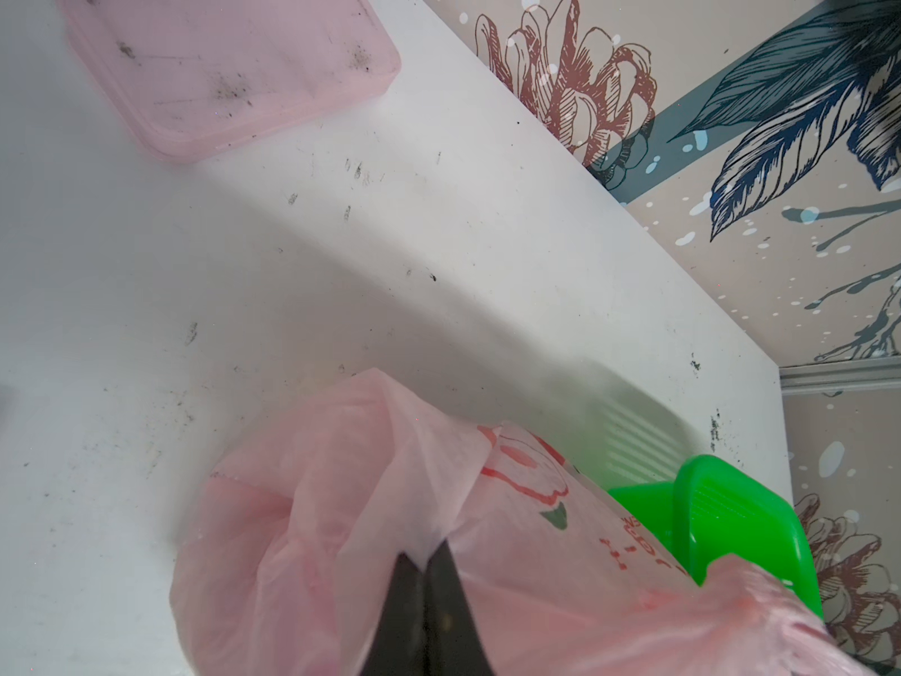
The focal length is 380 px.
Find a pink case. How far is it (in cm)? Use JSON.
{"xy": [210, 74], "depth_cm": 22.0}
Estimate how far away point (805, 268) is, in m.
0.566
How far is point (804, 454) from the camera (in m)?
0.719
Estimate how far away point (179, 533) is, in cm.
19.5
